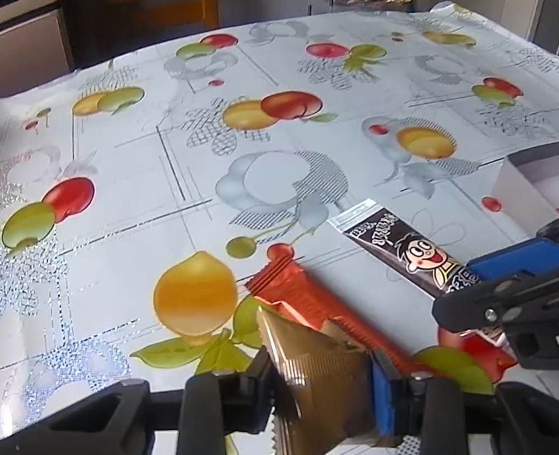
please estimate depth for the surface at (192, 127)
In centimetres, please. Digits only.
38.2

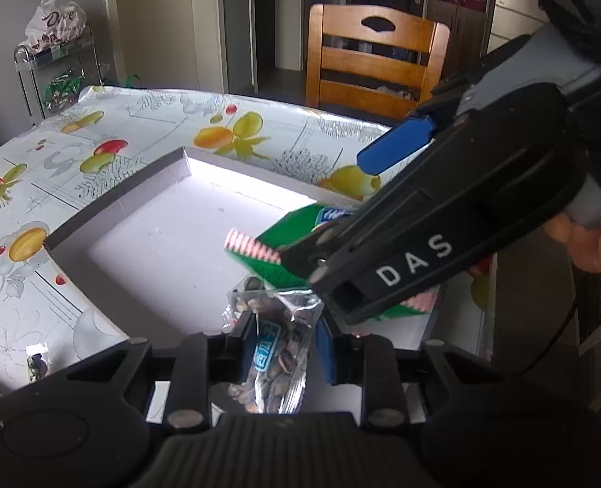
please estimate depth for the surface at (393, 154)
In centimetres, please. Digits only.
18.9

